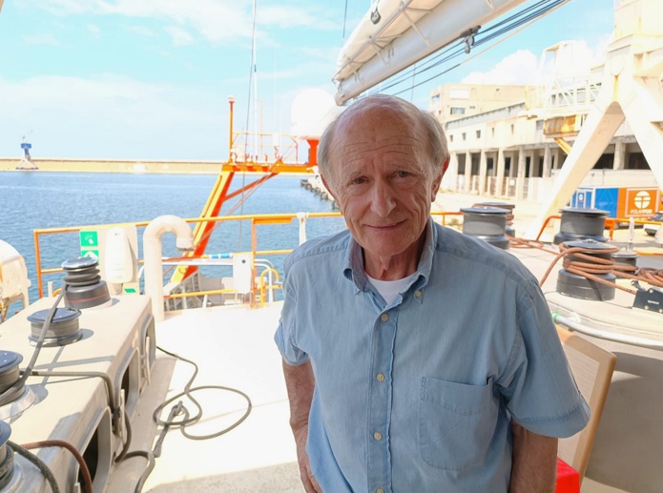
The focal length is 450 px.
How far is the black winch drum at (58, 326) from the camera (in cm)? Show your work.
Opposite edges: (29, 335), (82, 335)
Physical size ≈ 28.6 cm
Size in pixels = 82 − 29 = 53 px
Distance from the camera = focal length × physical size ÷ size in pixels = 450 × 28.6 ÷ 53 = 242.8 cm
